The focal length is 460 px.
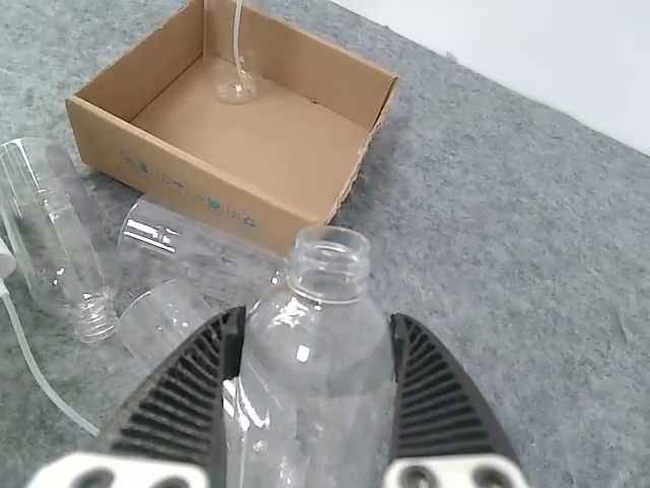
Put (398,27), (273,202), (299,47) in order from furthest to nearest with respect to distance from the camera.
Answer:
(398,27)
(299,47)
(273,202)

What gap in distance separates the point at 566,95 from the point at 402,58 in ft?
0.540

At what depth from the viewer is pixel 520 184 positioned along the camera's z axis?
0.376 m

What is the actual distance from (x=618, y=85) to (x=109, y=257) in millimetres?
452

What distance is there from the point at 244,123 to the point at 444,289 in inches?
7.53

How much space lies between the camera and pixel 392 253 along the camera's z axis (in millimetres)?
308

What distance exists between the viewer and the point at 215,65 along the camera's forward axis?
0.373 m

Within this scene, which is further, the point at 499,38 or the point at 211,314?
the point at 499,38

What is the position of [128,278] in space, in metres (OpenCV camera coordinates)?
(-0.116, 0.019, 0.260)

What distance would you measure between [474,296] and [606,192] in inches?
7.48

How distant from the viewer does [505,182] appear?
37.3cm

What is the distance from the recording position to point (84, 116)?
253 mm

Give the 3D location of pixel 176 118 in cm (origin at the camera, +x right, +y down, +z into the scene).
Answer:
(-11.5, -9.2, 33.5)

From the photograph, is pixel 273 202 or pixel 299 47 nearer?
pixel 273 202

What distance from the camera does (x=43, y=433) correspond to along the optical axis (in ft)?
0.696

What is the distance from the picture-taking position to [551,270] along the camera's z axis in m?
0.331

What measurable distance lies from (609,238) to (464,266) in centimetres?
14.1

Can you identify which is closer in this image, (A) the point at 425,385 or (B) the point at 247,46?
(A) the point at 425,385

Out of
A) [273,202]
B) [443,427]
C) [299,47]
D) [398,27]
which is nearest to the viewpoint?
[443,427]

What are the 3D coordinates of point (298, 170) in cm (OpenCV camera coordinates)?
(-2.7, -5.4, 33.3)

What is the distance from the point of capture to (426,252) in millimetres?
315

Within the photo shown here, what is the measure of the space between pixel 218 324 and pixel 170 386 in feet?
0.083

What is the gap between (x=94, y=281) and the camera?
255mm
